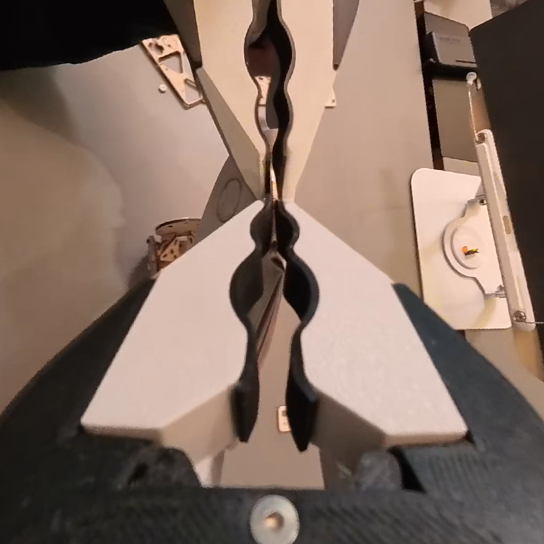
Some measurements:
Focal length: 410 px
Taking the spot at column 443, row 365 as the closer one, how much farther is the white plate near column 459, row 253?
486mm
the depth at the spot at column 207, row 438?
72mm
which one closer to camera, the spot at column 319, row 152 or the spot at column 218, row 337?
the spot at column 218, row 337
